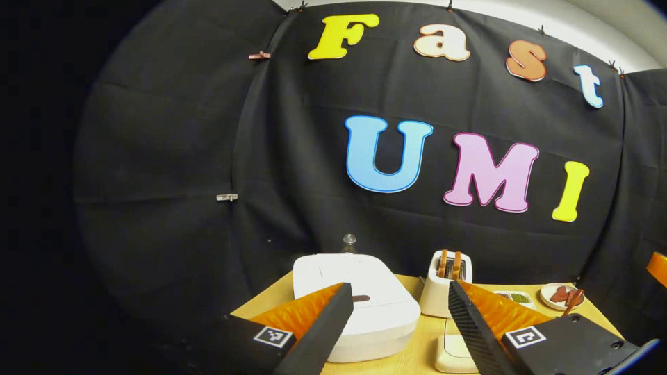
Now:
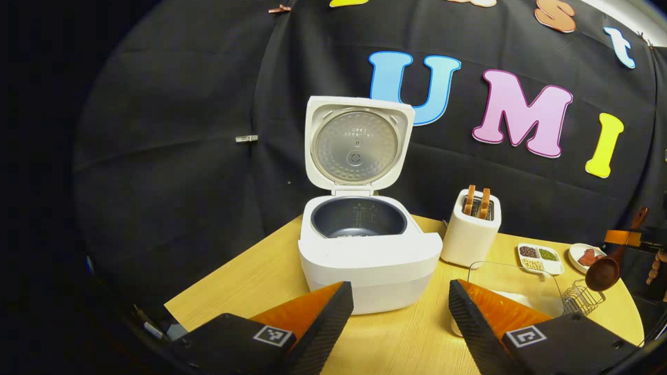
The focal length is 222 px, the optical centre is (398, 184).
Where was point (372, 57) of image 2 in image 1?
[347, 121]
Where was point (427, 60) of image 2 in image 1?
[401, 125]
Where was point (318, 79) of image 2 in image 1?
[296, 140]
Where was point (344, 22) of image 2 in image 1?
[322, 79]
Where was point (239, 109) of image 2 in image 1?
[219, 165]
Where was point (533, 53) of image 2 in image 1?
[502, 110]
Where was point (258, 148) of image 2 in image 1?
[238, 207]
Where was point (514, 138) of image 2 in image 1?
[483, 199]
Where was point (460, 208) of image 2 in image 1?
[434, 271]
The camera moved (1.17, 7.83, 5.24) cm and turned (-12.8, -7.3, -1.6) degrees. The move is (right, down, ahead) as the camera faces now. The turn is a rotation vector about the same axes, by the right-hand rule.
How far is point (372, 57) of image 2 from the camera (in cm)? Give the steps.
Same point in image 1: (347, 121)
Lens distortion: too large to triangulate
Depth by eye ≈ 68.3 cm
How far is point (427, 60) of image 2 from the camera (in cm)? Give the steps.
Same point in image 1: (401, 125)
Lens distortion: too large to triangulate
Depth by eye ≈ 65.7 cm
